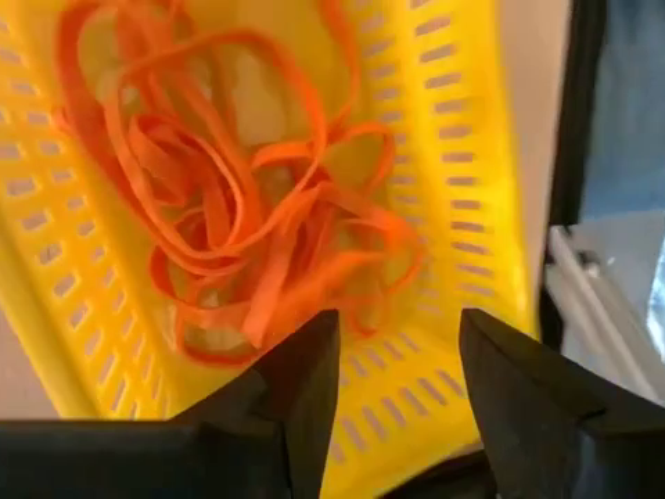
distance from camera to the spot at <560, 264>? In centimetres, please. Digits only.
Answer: 20
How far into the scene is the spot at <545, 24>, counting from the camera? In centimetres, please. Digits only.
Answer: 18
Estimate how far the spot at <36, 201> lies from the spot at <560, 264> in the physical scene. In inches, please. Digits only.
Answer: 8
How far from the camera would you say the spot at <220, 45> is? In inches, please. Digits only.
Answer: 5
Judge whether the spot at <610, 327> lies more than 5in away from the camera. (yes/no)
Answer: Yes
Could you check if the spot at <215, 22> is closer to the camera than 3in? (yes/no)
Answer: No
